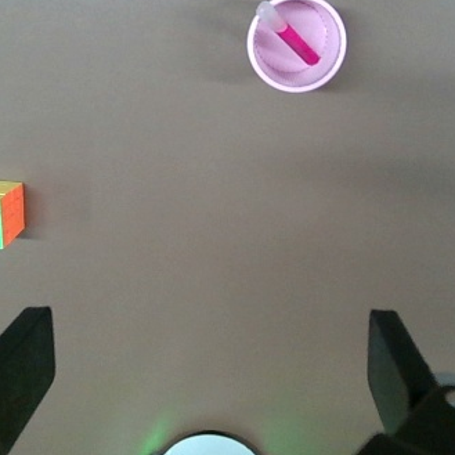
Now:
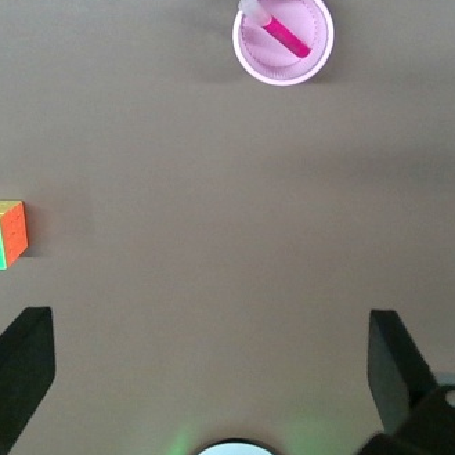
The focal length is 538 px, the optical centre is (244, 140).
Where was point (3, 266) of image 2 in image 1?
[0, 245]
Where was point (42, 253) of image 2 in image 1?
[38, 236]
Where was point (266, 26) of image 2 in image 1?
[280, 33]
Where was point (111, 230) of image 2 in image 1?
[109, 218]
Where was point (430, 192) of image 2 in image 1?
[424, 206]
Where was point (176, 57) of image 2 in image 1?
[187, 54]
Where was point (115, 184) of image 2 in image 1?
[117, 174]
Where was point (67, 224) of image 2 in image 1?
[65, 209]
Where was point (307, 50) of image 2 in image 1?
[317, 58]
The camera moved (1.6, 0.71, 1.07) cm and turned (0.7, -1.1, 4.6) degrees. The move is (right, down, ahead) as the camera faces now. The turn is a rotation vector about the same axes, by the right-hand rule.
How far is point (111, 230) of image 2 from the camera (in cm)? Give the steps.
Same point in image 1: (109, 218)
Lens distortion: small
Corrected for the turn = (109, 218) rotated by (-0.7, 1.1, -4.6) degrees = (127, 234)
Shift in x = 127 - 111 = 16 px
Pixels from centre = 127 - 244 = -117 px
Depth = (focal length × move right - pixels from centre × move ahead) / shift = (538 × 1.6 - (-117) × 1.07) / 16 = (860.8 - (-125.19)) / 16 = 985.99 / 16 = 61.6 cm
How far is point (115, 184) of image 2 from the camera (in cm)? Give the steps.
Same point in image 1: (117, 174)
Lens distortion: small
Corrected for the turn = (117, 174) rotated by (-0.7, 1.1, -4.6) degrees = (131, 190)
Shift in x = 131 - 115 = 16 px
Pixels from centre = 131 - 244 = -113 px
Depth = (focal length × move right - pixels from centre × move ahead) / shift = (538 × 1.6 - (-113) × 1.07) / 16 = (860.8 - (-120.91)) / 16 = 981.71 / 16 = 61.4 cm
